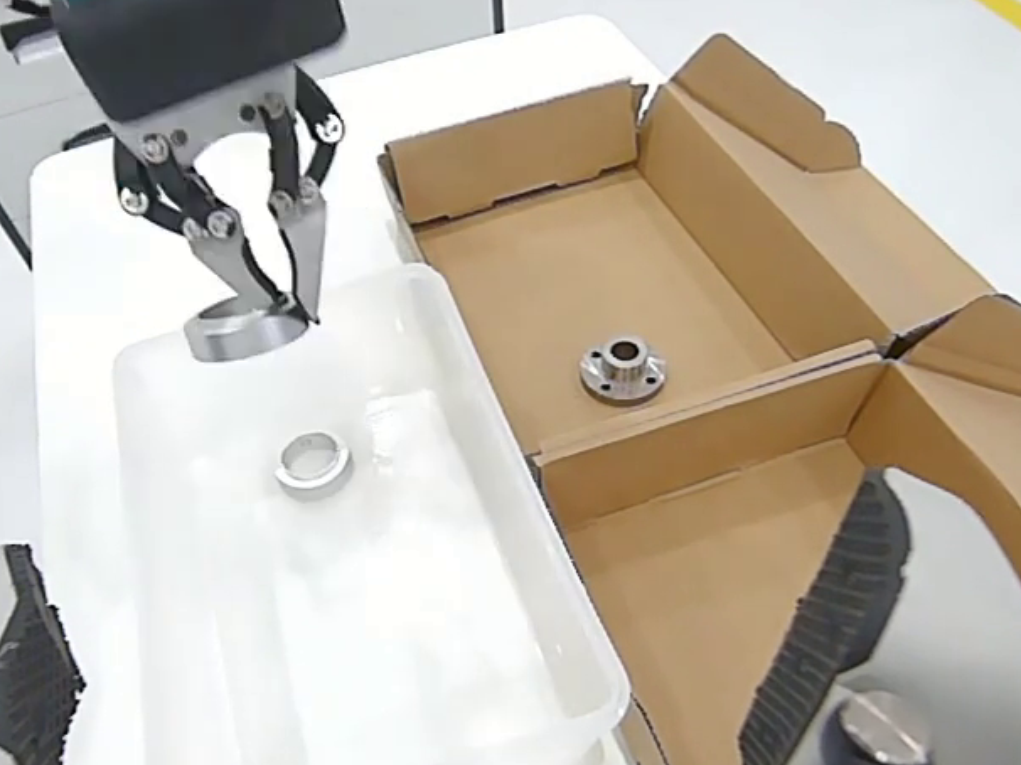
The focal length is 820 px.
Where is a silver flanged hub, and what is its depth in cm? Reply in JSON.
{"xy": [624, 366], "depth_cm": 52.2}
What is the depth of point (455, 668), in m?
0.441
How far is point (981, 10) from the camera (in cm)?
201.0
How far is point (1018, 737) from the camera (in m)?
0.075
